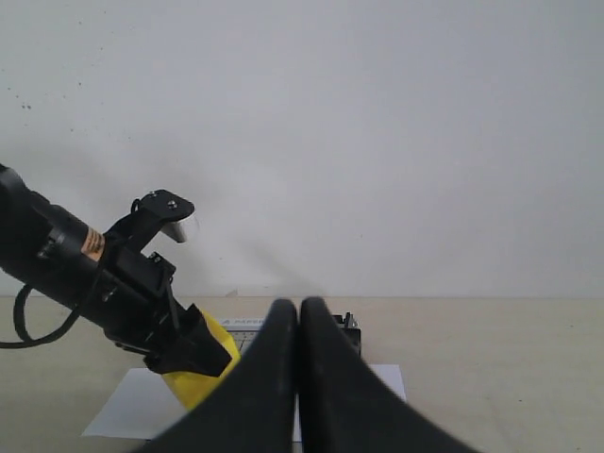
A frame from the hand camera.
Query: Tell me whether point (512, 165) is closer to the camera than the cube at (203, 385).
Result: no
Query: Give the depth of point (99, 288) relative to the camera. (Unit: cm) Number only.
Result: 33.4
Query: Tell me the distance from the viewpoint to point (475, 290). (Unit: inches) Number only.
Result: 28.4
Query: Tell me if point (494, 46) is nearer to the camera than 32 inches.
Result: yes
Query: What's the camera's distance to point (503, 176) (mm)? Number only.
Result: 659
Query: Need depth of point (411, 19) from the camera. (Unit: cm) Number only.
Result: 60.1
